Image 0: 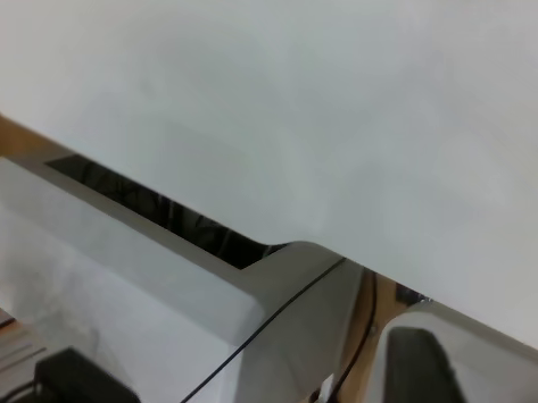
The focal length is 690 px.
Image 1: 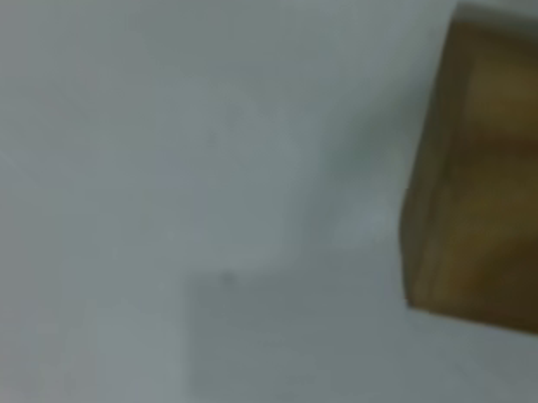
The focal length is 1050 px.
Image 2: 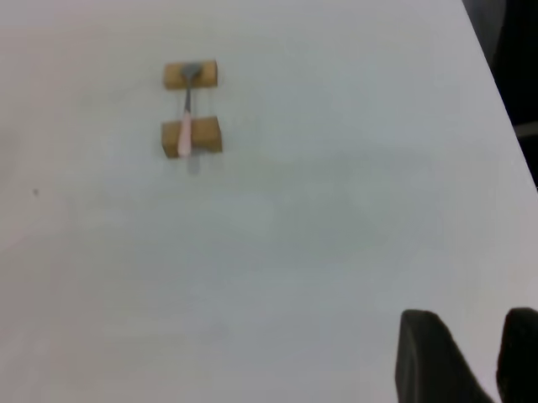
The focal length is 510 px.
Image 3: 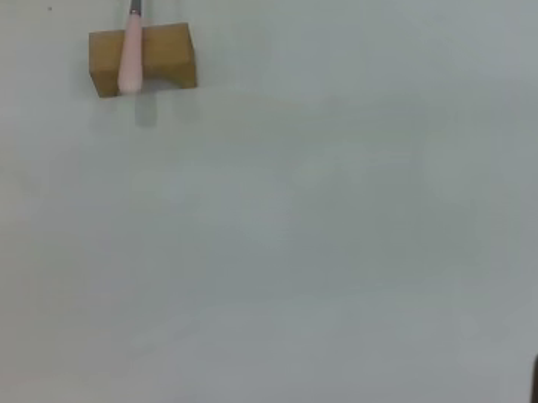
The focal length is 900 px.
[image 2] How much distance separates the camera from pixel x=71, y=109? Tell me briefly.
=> The depth at pixel x=71, y=109 is 590 millimeters.
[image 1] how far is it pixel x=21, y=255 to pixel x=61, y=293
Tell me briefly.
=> Between pixel x=21, y=255 and pixel x=61, y=293, the distance is 8 millimeters.
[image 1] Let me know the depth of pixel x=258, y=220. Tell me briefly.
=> The z-distance from the camera to pixel x=258, y=220 is 158 millimeters.
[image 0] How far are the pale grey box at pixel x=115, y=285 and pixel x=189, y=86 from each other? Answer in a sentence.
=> The real-world distance between the pale grey box at pixel x=115, y=285 and pixel x=189, y=86 is approximately 419 millimeters.
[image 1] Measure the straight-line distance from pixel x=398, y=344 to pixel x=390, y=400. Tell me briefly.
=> The estimated distance from pixel x=390, y=400 to pixel x=398, y=344 is 9 millimeters.
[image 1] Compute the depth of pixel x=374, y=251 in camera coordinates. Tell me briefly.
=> The range from the camera to pixel x=374, y=251 is 158 millimeters.
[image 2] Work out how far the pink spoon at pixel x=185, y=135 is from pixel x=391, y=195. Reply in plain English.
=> Straight-line distance, the pink spoon at pixel x=185, y=135 to pixel x=391, y=195: 218 millimeters.
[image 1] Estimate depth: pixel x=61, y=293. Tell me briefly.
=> The camera sees pixel x=61, y=293 at a depth of 164 millimeters.
